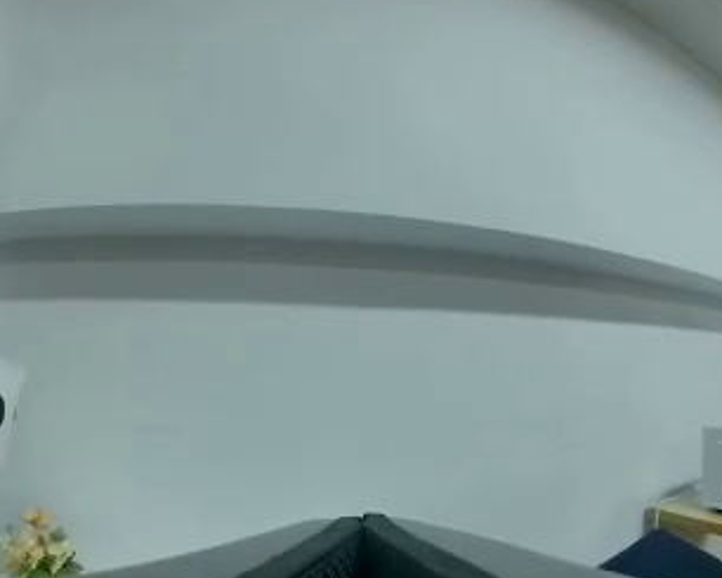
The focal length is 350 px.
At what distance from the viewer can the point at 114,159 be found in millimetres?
635

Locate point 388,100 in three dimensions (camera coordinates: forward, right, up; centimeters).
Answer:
(82.1, 6.4, 45.3)

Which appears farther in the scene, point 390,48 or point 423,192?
point 390,48

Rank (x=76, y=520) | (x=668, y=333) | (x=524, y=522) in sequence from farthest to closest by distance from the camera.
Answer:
(x=668, y=333)
(x=524, y=522)
(x=76, y=520)

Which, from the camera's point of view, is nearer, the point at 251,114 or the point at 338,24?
the point at 251,114

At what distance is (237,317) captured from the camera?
75.9cm

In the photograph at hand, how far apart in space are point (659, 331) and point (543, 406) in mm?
622

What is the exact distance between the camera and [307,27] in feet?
2.802

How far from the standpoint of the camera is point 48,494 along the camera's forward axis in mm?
551

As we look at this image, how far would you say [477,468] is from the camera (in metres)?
0.769

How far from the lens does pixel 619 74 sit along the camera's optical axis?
118.6 centimetres

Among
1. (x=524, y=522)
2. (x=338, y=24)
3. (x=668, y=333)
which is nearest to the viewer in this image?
(x=524, y=522)

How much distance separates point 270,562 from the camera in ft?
0.216

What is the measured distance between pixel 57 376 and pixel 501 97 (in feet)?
4.295

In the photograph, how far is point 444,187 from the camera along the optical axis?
2.542 feet

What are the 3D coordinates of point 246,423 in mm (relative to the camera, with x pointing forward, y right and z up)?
(697, -244, -280)

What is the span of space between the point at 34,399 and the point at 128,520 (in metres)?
0.345

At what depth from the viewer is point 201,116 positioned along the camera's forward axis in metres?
0.703

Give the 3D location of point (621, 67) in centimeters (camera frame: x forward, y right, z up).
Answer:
(121.5, 107.7, 96.9)

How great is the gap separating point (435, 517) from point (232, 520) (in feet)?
1.506

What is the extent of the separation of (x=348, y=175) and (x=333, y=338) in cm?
35.1

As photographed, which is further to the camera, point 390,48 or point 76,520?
point 390,48

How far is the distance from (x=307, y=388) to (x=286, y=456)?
0.155 metres
